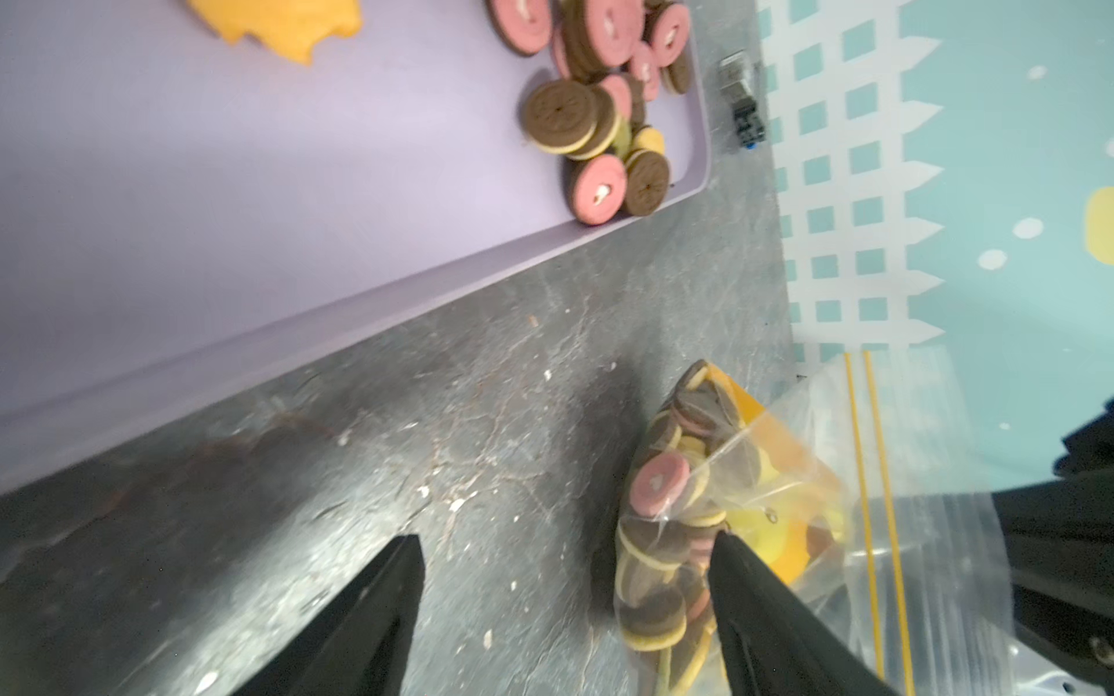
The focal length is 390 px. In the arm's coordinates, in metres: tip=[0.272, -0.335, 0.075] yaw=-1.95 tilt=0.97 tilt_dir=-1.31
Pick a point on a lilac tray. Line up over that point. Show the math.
Lilac tray: at (249, 206)
Where the gripper would land: (430, 500)
Offset right in the picture: about -0.052 m
Offset up in the picture: about 0.082 m
Picture right, in the arm's axes = (cos(yaw), sin(yaw)) = (cos(-1.95), sin(-1.95)) = (-0.370, -0.929)
Picture up, in the arm's axes = (-sin(yaw), cos(yaw)) = (0.929, -0.370)
Move = offset right * picture right + offset up * picture up = -0.052 * (-0.370, -0.929) + 0.082 * (0.929, -0.370) = (0.095, 0.018) m
New position = tip + move = (0.272, -0.335) + (0.095, 0.018) = (0.367, -0.317) m
Distance to move = sqrt(0.095^2 + 0.018^2) = 0.097 m
Lined up before the move (within 0.02 m)? 0.097 >= 0.02, so no
